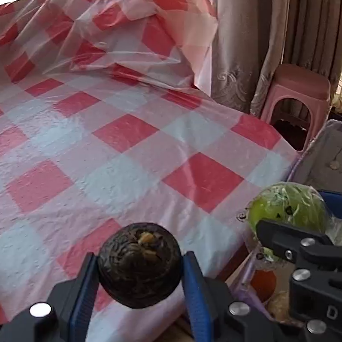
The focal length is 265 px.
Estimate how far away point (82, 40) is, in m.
0.39
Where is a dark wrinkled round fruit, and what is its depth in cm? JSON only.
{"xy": [140, 271], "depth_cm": 10.5}
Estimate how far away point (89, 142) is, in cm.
27.9
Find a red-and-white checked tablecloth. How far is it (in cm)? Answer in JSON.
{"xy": [66, 153], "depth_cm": 27.0}
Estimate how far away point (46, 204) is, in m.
0.22
